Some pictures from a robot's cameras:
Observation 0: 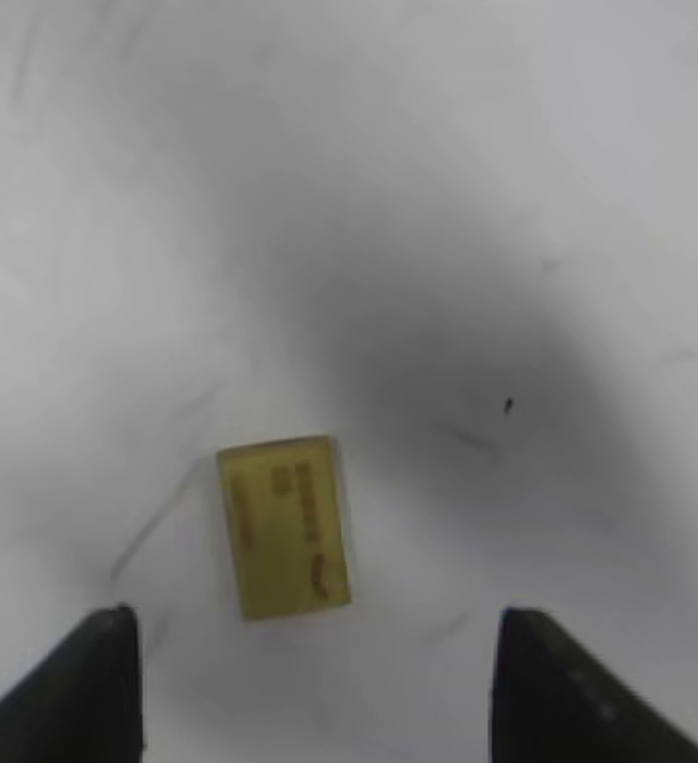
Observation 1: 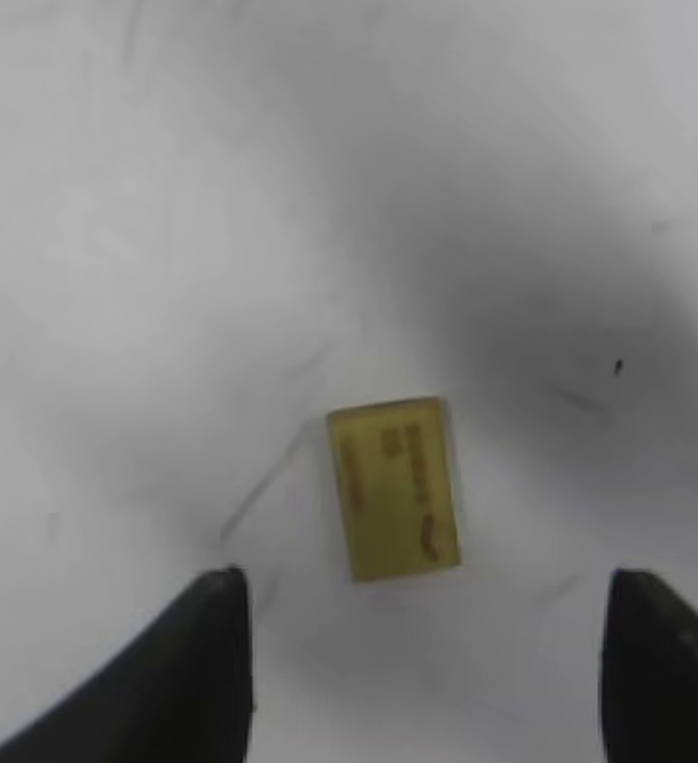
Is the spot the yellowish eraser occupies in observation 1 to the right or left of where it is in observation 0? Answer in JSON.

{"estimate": "right"}

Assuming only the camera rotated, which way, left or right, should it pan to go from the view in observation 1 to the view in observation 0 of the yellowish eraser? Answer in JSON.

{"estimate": "right"}

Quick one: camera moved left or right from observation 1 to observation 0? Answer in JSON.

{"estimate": "right"}

